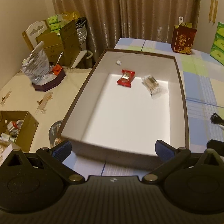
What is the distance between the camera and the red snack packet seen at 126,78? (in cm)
46.9
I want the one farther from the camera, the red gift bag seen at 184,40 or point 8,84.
point 8,84
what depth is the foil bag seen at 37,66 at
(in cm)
94.3
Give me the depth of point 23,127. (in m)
0.615
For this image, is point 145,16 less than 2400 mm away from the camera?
Yes
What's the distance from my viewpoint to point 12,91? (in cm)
103.9
